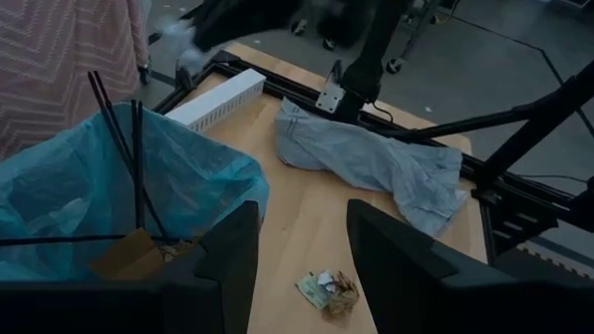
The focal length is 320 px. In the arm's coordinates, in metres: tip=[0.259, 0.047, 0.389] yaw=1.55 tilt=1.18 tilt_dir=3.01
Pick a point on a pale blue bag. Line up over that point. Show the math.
Pale blue bag: at (57, 192)
Spot straight below the gripper: below the picture
Gap right in the picture ~ -0.174 m
Gap up in the picture ~ 0.128 m
Picture right, in the arm's axes = (cos(yaw), sin(yaw)) = (cos(1.55), sin(1.55)) = (0.021, 1.000)
Picture up, in the arm's axes = (-sin(yaw), cos(yaw)) = (-1.000, 0.021)
Move = gap right * picture right + gap up * picture up = -0.174 * (0.021, 1.000) + 0.128 * (-1.000, 0.021) = (-0.132, -0.171) m
Goal = tip + move = (0.259, 0.047) + (-0.132, -0.171) = (0.127, -0.124) m
Length of the move = sqrt((-0.132)**2 + (-0.171)**2) = 0.216 m
Lined up before the move (within 0.02 m)? 0.216 >= 0.02, so no
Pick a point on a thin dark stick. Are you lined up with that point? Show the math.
Thin dark stick: at (103, 103)
Spot straight below the gripper: below the picture
Gap right in the picture ~ -0.163 m
Gap up in the picture ~ 0.219 m
Picture right, in the arm's axes = (cos(yaw), sin(yaw)) = (cos(1.55), sin(1.55)) = (0.021, 1.000)
Picture up, in the arm's axes = (-sin(yaw), cos(yaw)) = (-1.000, 0.021)
Move = gap right * picture right + gap up * picture up = -0.163 * (0.021, 1.000) + 0.219 * (-1.000, 0.021) = (-0.222, -0.158) m
Goal = tip + move = (0.259, 0.047) + (-0.222, -0.158) = (0.037, -0.111) m
Length of the move = sqrt((-0.222)**2 + (-0.158)**2) = 0.272 m
Lined up (within 0.02 m)? 0.272 >= 0.02, so no
